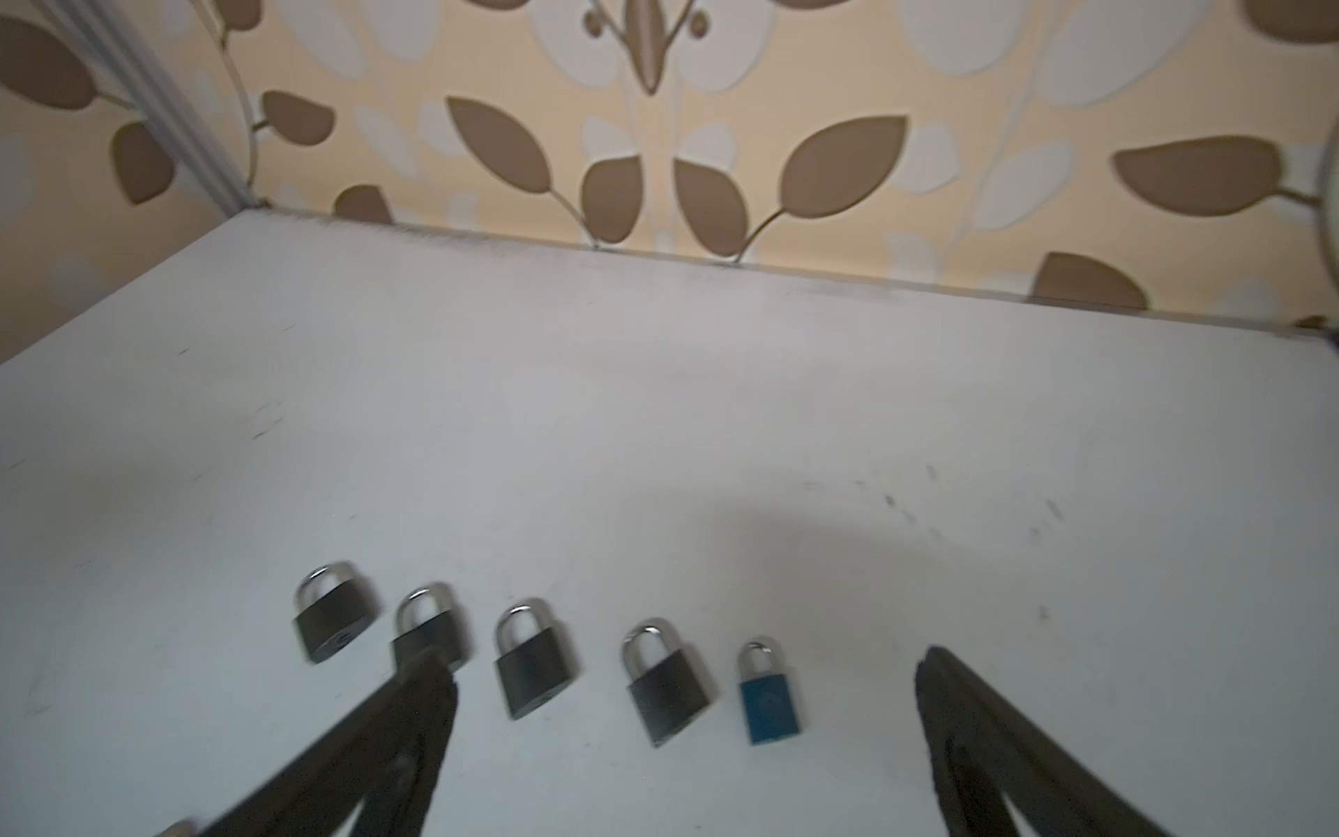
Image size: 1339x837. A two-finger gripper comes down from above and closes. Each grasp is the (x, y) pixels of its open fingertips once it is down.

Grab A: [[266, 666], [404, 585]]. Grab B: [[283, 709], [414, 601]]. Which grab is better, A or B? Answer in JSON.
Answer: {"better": "A", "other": "slips"}

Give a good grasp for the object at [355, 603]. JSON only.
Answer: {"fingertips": [[285, 654], [386, 585]]}

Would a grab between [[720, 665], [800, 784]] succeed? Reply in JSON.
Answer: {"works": true}

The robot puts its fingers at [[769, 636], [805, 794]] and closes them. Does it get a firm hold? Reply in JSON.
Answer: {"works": true}

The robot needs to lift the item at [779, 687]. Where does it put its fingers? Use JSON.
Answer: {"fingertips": [[753, 654], [783, 778]]}

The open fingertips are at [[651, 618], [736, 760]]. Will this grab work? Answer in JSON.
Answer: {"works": true}

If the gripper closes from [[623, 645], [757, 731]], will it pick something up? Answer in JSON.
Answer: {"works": false, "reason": "blocked"}

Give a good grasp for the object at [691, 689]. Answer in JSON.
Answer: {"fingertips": [[636, 639], [707, 769]]}

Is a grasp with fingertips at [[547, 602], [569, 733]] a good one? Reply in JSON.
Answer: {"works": true}

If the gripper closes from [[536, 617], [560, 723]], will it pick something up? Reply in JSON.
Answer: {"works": true}

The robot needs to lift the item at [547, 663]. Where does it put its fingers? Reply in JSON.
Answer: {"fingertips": [[482, 707], [584, 644]]}

